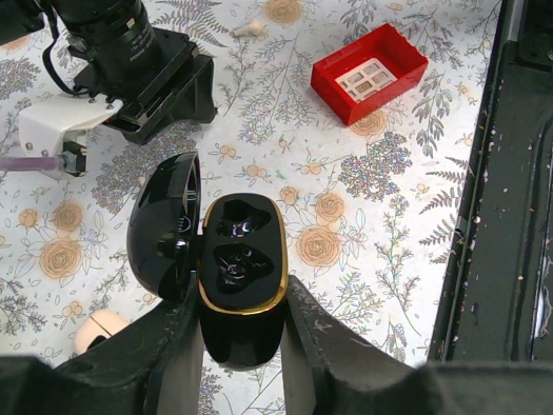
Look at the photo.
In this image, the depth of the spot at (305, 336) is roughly 3.6 inches.
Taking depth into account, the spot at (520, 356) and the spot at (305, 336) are 14.1 inches apart.
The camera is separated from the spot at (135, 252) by 4.0 inches.
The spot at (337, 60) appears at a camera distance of 18.6 inches.
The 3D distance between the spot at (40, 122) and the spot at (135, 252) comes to 10.5 inches.
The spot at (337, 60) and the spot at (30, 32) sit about 11.3 inches from each other.
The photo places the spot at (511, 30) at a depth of 20.6 inches.
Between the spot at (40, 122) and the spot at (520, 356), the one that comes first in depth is the spot at (40, 122).
